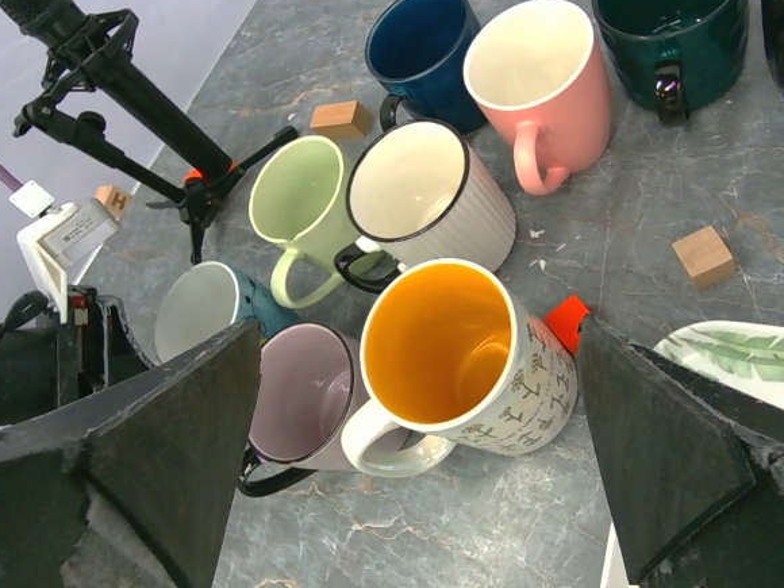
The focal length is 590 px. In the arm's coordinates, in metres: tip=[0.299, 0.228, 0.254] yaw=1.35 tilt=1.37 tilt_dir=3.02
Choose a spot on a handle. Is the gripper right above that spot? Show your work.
Handle: pixel (540, 185)
Spot straight below the gripper: (609, 457)
Gap right in the image ≈ -0.006 m
Gap up in the image ≈ 0.148 m
Image right, in the arm's axes = (cos(yaw), sin(yaw)) = (cos(1.35), sin(1.35)) = (0.219, 0.976)
Image up, in the arm's axes = (-sin(yaw), cos(yaw)) = (-0.976, 0.219)
Move = gap right × image right + gap up × image up = -0.006 × (0.219, 0.976) + 0.148 × (-0.976, 0.219) = (-0.146, 0.027) m
New position = tip + move = (0.299, 0.228) + (-0.146, 0.027) = (0.153, 0.255) m
Length of the move = √((-0.146)² + 0.027²) = 0.148 m
Lined up (within 0.02 m)? 0.148 ≥ 0.02, so no
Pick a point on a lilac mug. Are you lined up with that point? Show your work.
Lilac mug: pixel (314, 392)
Spot straight below the gripper: (609, 457)
Gap right in the image ≈ -0.194 m
Gap up in the image ≈ 0.054 m
Image right, in the arm's axes = (cos(yaw), sin(yaw)) = (cos(1.35), sin(1.35)) = (0.219, 0.976)
Image up, in the arm's axes = (-sin(yaw), cos(yaw)) = (-0.976, 0.219)
Move = gap right × image right + gap up × image up = -0.194 × (0.219, 0.976) + 0.054 × (-0.976, 0.219) = (-0.095, -0.178) m
New position = tip + move = (0.299, 0.228) + (-0.095, -0.178) = (0.204, 0.050) m
Length of the move = √((-0.095)² + (-0.178)²) = 0.202 m
Lined up (within 0.02 m)? 0.202 ≥ 0.02, so no
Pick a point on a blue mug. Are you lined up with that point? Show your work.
Blue mug: pixel (425, 30)
Spot straight below the gripper: (609, 457)
Gap right in the image ≈ -0.088 m
Gap up in the image ≈ 0.330 m
Image right, in the arm's axes = (cos(yaw), sin(yaw)) = (cos(1.35), sin(1.35)) = (0.219, 0.976)
Image up, in the arm's axes = (-sin(yaw), cos(yaw)) = (-0.976, 0.219)
Move = gap right × image right + gap up × image up = -0.088 × (0.219, 0.976) + 0.330 × (-0.976, 0.219) = (-0.341, -0.014) m
New position = tip + move = (0.299, 0.228) + (-0.341, -0.014) = (-0.042, 0.214) m
Length of the move = √((-0.341)² + (-0.014)²) = 0.341 m
Lined up (within 0.02 m)? 0.341 ≥ 0.02, so no
